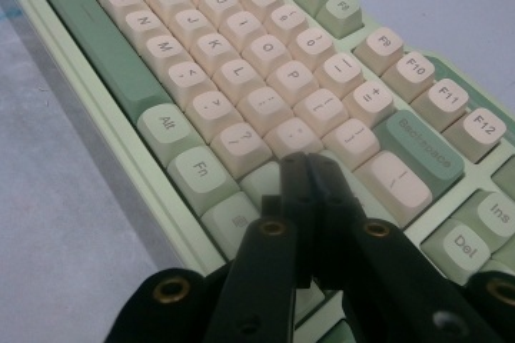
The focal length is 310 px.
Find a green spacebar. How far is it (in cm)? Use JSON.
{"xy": [133, 86], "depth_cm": 12.2}
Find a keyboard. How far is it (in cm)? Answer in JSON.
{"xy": [222, 85], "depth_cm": 13.1}
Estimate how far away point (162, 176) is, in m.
0.113
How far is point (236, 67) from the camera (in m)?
0.132
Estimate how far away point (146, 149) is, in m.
0.122
